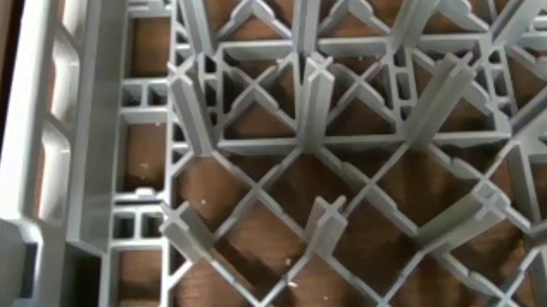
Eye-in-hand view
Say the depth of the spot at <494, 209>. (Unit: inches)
It's 7.5 in away.
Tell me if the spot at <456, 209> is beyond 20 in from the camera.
No.
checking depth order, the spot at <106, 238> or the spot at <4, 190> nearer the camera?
The spot at <4, 190> sits closer.
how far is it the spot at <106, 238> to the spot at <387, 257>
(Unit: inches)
Estimated: 5.2 in.
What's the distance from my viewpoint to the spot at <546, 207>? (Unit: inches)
It's about 11.0 in away.
